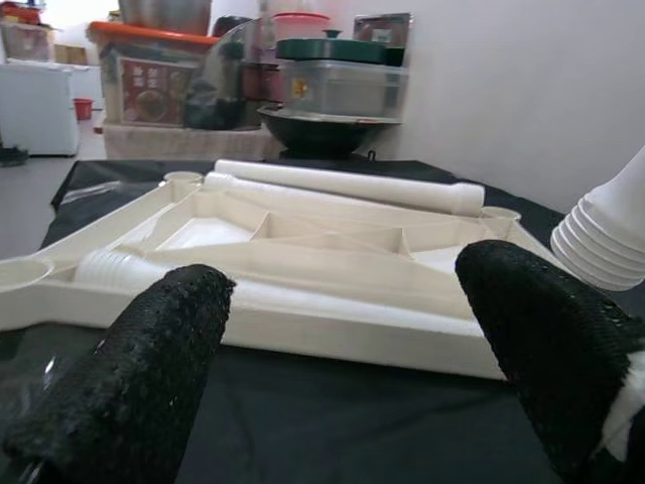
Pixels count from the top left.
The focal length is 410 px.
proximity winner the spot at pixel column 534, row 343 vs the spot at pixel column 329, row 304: the spot at pixel column 534, row 343
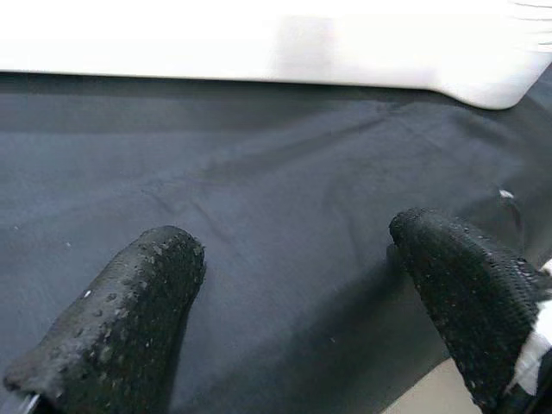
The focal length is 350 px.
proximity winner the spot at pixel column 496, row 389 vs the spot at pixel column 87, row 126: the spot at pixel column 496, row 389
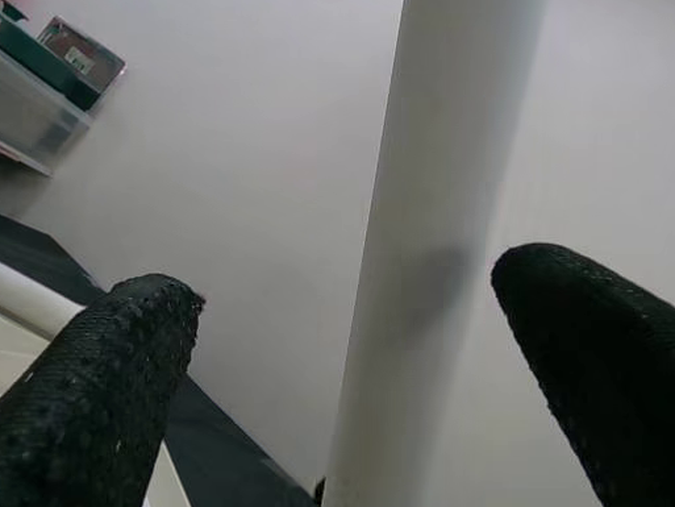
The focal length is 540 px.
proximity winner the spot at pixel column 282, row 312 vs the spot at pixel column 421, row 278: the spot at pixel column 421, row 278
